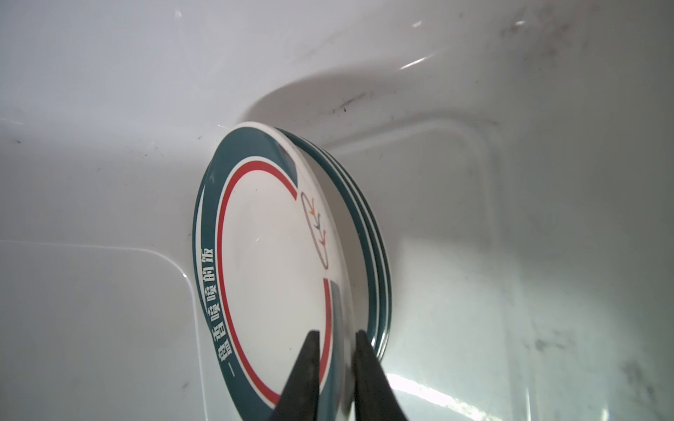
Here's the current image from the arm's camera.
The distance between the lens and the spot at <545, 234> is 9.5 centimetres.
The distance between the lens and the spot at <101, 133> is 16.1 centimetres.
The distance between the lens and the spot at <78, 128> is 15.1 centimetres.
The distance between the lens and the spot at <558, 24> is 8.8 centimetres.
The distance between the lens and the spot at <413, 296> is 13.1 centimetres.
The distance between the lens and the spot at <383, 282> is 11.2 centimetres.
